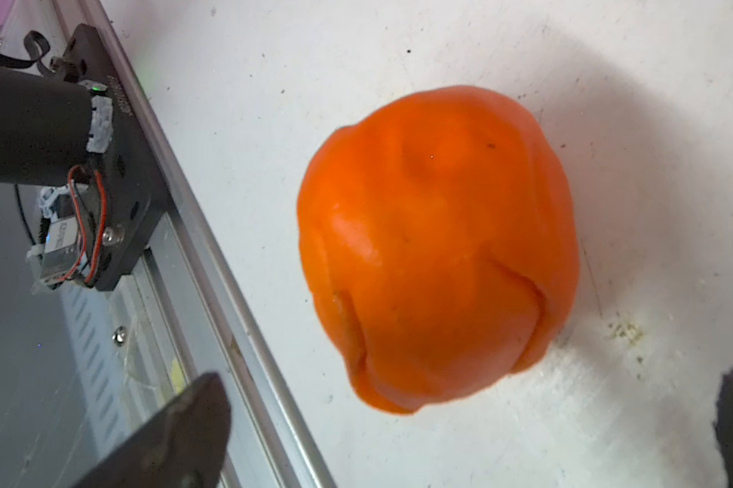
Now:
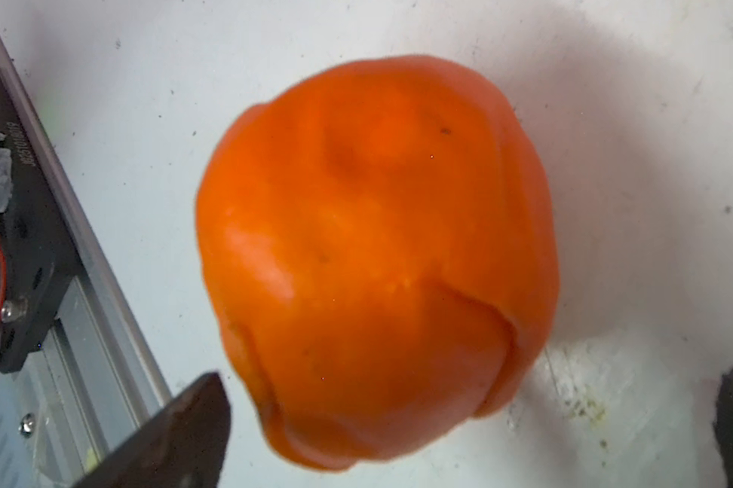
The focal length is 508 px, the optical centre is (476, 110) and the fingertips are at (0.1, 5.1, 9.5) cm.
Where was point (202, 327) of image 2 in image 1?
[284, 258]
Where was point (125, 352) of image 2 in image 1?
[210, 278]
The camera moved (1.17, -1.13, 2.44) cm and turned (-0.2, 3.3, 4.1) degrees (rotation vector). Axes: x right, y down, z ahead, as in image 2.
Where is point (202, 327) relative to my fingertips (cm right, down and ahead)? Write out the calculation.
Match in image 1: (284, 258)
Lens distortion: small
Corrected for the turn = (284, 258) rotated by (0.2, -3.3, -4.1) degrees = (261, 274)
Disparity in x = 261 − 202 = 59 px
Pixels from centre = 261 − 476 = -215 px
Depth = (focal length × move right − pixels from centre × move ahead) / disparity = (508 × 1.17 − (-215) × 2.44) / 59 = (594.36 − (-524.6)) / 59 = 1118.96 / 59 = 19.0 cm
Right of the camera ≈ -10.2 cm
Down from the camera ≈ 7.6 cm
Offset = (right, down, depth) − fingertips = (-10.2, 7.6, 19.0) − (0.1, 5.1, 9.5) = (-10.3, 2.5, 9.5) cm
If I closed now, would that point be between the fingertips? no
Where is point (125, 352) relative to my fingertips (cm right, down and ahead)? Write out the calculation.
Match in image 1: (210, 278)
Lens distortion: small
Corrected for the turn = (210, 278) rotated by (0.2, -3.3, -4.1) degrees = (185, 302)
Disparity in x = 185 − 125 = 60 px
Pixels from centre = 185 − 476 = -291 px
Depth = (focal length × move right − pixels from centre × move ahead) / disparity = (508 × 1.17 − (-291) × 2.44) / 60 = (594.36 − (-710.04)) / 60 = 1304.4 / 60 = 21.7 cm
Right of the camera ≈ -15.0 cm
Down from the camera ≈ 9.7 cm
Offset = (right, down, depth) − fingertips = (-15.0, 9.7, 21.7) − (0.1, 5.1, 9.5) = (-15.1, 4.6, 12.2) cm
If I closed now, would that point be between the fingertips? no
